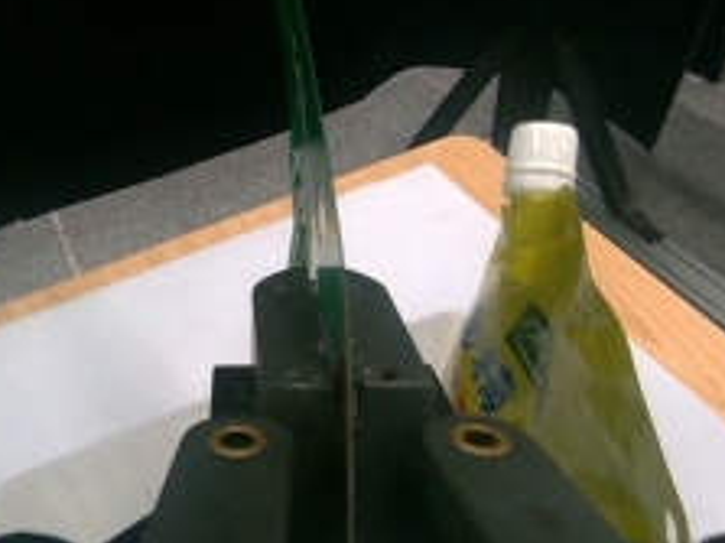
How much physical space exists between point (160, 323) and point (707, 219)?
1.31 metres

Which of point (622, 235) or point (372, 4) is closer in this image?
point (372, 4)

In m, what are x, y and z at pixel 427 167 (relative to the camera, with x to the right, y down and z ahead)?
(0.046, -0.078, 0.544)

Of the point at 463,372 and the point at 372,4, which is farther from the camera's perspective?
the point at 372,4

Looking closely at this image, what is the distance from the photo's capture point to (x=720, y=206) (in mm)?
1503

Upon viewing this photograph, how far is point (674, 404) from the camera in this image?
39.4cm

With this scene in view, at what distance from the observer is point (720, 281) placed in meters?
1.36

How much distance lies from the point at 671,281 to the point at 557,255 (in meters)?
1.26

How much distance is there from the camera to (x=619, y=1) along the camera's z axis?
4.423 ft

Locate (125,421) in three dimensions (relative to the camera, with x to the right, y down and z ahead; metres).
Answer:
(-0.135, 0.085, 0.385)

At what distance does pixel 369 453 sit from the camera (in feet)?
0.26

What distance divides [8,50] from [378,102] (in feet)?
3.00

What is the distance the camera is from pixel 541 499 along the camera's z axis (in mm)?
65

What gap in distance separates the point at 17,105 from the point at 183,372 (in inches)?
34.40

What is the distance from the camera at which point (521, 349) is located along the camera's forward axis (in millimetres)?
218

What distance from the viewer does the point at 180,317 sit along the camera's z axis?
0.44 meters

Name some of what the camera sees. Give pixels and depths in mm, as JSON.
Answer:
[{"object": "yellow spouted pouch", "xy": [557, 349], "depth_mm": 196}]

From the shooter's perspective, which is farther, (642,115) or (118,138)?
(642,115)
